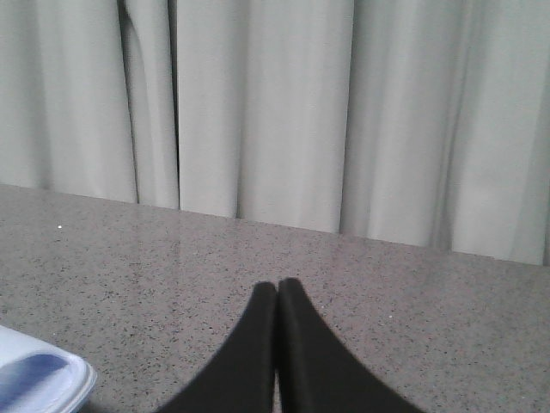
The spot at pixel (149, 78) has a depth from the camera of 63.0 cm.
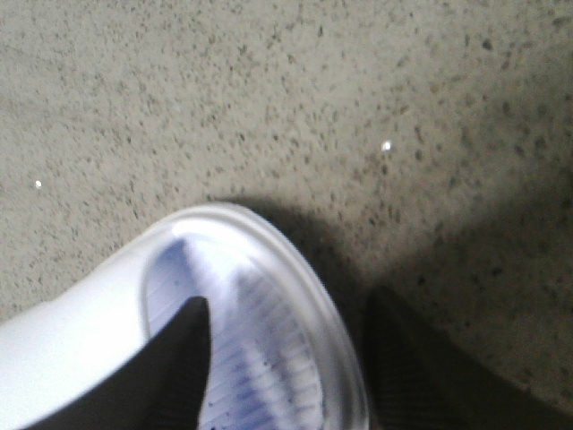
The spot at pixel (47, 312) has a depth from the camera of 14.8 cm.
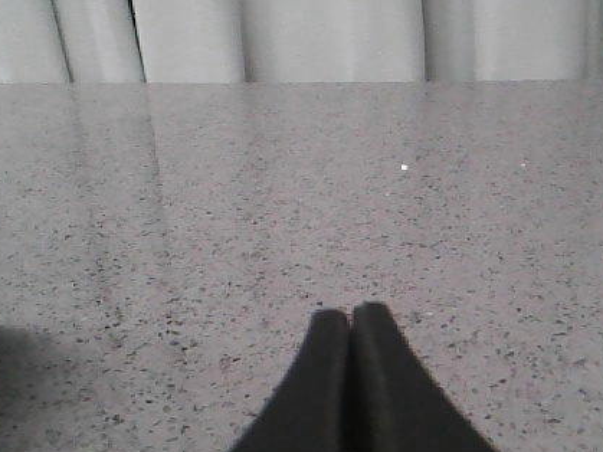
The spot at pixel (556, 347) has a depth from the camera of 26.5 cm.
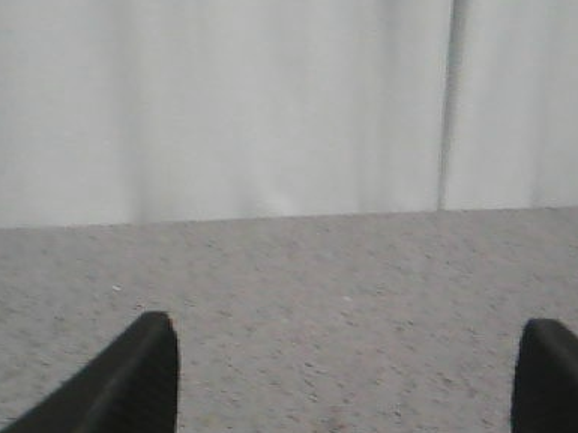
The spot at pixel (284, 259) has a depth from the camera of 55.3 cm.
